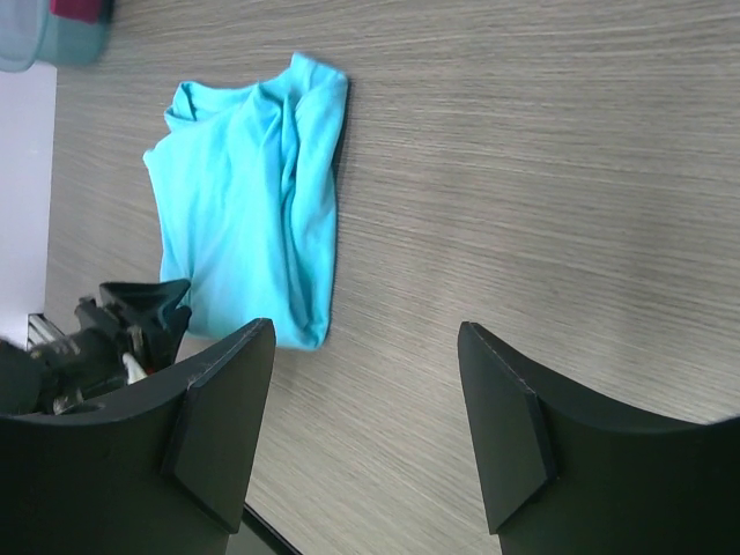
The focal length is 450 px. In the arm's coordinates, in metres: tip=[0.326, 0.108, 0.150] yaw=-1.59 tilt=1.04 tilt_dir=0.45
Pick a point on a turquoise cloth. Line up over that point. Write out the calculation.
Turquoise cloth: at (239, 170)
Spot straight below the gripper: (512, 310)
Offset right in the picture ≈ -0.224 m
Offset up in the picture ≈ 0.106 m
Picture right, in the arm's axes = (cos(yaw), sin(yaw)) = (cos(-1.59), sin(-1.59)) = (-0.019, -1.000)
Picture up, in the arm's axes = (-sin(yaw), cos(yaw)) = (1.000, -0.019)
Move = offset right × picture right + offset up × picture up = -0.224 × (-0.019, -1.000) + 0.106 × (1.000, -0.019) = (0.110, 0.222) m
New position = tip + move = (0.326, 0.108) + (0.110, 0.222) = (0.436, 0.330) m
Length of the move = √(0.110² + 0.222²) = 0.248 m
Lined up to begin with (within 0.02 m)? 0.248 ≥ 0.02, so no
